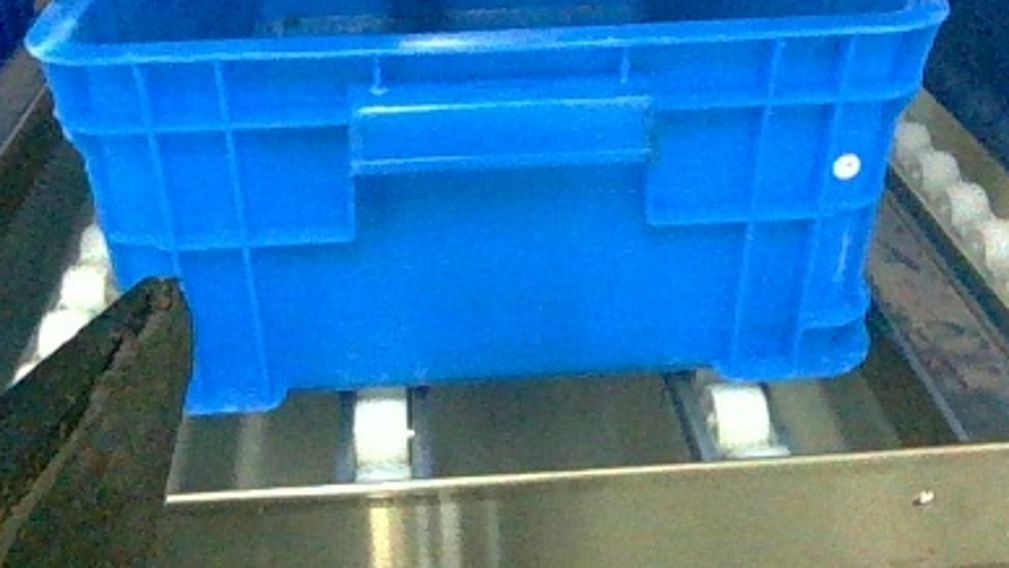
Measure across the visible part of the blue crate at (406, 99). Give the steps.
Real span ≈ 30.7 cm
Endpoints: (60, 120), (922, 68)
Span in pixels = √((922 - 60)² + (120 - 68)²) = 864 px
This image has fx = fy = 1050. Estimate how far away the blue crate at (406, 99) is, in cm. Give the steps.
Depth = focal length · real span / span in pixels = 1050 · 30.7 / 864 = 37.3 cm
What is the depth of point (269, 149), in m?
0.371
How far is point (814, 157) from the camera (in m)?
0.393
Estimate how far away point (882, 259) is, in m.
0.496
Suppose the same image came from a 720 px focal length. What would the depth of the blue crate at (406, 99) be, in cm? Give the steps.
Depth = focal length · real span / span in pixels = 720 · 30.7 / 864 = 25.6 cm
